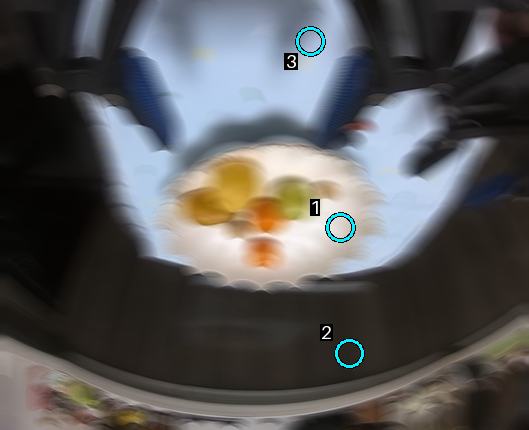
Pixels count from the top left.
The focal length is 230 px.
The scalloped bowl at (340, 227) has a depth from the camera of 34.1 centimetres.
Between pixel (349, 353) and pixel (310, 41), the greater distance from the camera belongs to pixel (349, 353).
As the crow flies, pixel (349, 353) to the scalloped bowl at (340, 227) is 47.9 centimetres.
